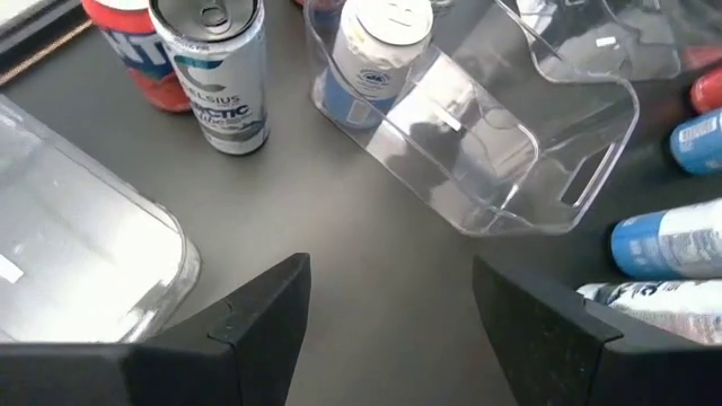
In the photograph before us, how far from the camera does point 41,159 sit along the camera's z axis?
292 mm

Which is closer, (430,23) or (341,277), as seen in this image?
(430,23)

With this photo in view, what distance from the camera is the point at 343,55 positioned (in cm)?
25.7

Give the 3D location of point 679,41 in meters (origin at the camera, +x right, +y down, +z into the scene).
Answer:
(0.416, -0.218, 0.477)

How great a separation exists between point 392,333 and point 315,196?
0.141 m

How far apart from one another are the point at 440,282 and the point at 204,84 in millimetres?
256

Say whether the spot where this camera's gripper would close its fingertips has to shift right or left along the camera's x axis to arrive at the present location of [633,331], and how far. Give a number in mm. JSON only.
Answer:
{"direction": "right", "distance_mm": 35}

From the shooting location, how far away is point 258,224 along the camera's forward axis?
321 mm

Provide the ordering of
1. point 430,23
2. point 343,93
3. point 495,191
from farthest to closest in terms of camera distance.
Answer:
point 495,191
point 343,93
point 430,23

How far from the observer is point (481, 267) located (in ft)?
0.336

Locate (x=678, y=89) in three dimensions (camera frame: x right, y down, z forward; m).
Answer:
(0.415, -0.154, 0.476)

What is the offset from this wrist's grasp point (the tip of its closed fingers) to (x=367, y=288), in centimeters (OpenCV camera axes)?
(-0.7, 5.5, 22.0)

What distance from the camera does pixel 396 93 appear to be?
0.289 meters

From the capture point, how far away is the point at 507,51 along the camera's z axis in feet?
1.263

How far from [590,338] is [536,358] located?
0.72 inches

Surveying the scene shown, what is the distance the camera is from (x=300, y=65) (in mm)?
364

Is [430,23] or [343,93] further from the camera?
[343,93]

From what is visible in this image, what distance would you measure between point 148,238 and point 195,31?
0.607ft

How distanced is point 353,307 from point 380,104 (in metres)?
0.176

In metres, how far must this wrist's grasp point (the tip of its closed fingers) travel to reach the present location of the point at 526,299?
0.040

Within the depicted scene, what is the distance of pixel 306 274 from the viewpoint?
98 mm

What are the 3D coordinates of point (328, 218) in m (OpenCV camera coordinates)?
(-0.032, 0.011, 0.336)

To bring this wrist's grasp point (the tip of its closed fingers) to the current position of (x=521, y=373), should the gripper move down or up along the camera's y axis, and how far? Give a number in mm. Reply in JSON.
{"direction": "down", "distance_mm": 19}

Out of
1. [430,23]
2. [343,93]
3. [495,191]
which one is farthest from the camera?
[495,191]

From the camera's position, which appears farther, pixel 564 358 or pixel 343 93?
pixel 343 93

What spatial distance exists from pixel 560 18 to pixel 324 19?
336mm

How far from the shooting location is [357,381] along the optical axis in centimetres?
31.0
